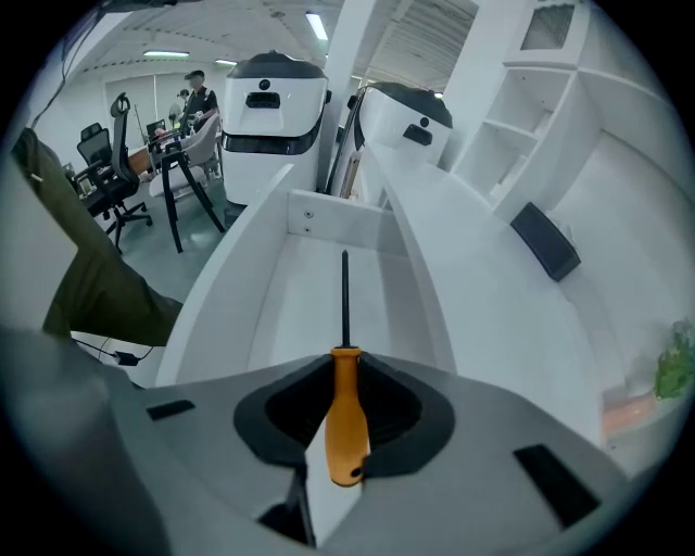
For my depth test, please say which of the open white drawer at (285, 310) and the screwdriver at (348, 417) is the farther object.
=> The open white drawer.
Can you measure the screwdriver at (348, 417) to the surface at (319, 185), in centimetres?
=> 160.9 centimetres.
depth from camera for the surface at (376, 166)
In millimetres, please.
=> 295 millimetres.
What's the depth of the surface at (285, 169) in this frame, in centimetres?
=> 20.1 centimetres.
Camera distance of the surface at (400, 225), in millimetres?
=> 164 millimetres.
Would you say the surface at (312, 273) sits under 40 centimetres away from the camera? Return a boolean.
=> True
